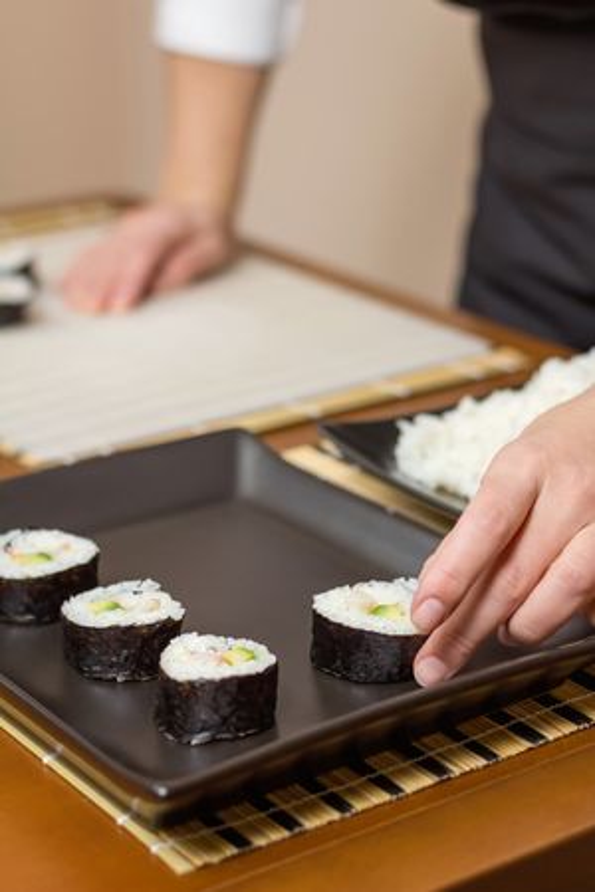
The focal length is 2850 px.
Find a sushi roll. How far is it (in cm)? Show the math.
Pixel: (119, 631)
Endpoints: (64, 649), (183, 609)
Span in the image = √((183 − 64)² + (649 − 609)²) = 126 px
Actual span ≈ 4.9 cm
Distance from the camera = focal length × actual span ÷ span in the image = 2850 × 4.9 ÷ 126 = 110.8 cm
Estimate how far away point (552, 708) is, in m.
1.143
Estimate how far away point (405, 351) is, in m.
1.619
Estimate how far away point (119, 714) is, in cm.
108.8
